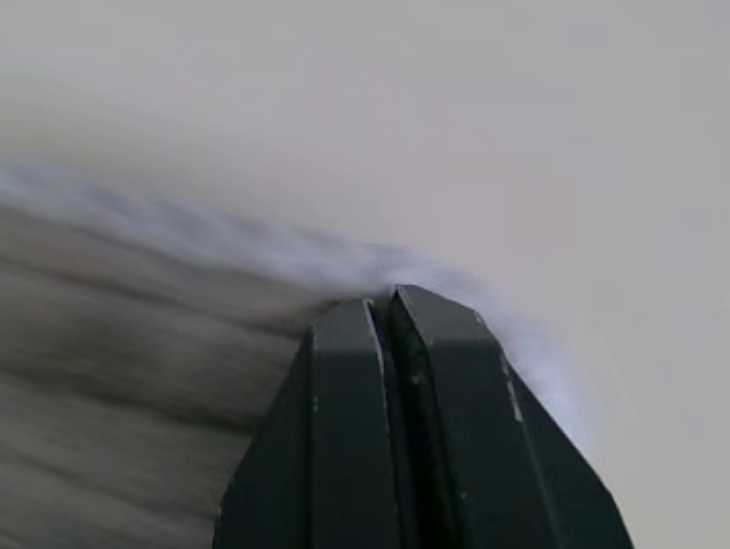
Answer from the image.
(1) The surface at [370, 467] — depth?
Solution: 6.3 cm
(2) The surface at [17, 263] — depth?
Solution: 9.6 cm
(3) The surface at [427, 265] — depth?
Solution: 11.2 cm
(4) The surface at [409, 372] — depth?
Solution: 7.5 cm
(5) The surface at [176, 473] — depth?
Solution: 8.5 cm
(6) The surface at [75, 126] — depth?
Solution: 10.4 cm
